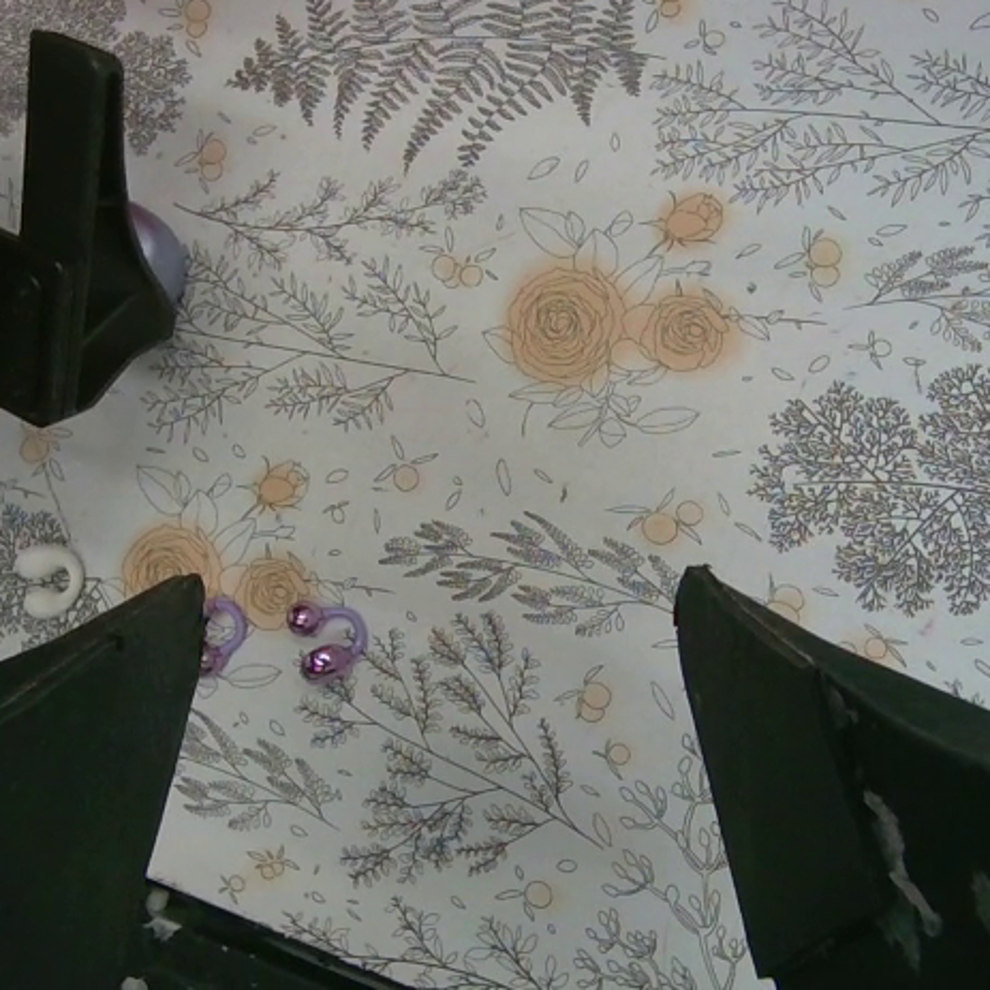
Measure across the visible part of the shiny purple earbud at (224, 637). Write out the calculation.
Real size ≈ 2.5 cm
Edge pixels: (223, 669), (226, 600)
Size in the image = sqrt((226 - 223)^2 + (669 - 600)^2) = 69 px
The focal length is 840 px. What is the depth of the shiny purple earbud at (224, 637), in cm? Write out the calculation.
Depth = focal length * real size / size in the image = 840 * 2.5 / 69 = 30.4 cm
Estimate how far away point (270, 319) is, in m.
0.314
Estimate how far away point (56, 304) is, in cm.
21.8
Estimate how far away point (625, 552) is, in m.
0.284
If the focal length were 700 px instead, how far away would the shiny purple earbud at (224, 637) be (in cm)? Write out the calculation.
Depth = focal length * real size / size in the image = 700 * 2.5 / 69 = 25.4 cm
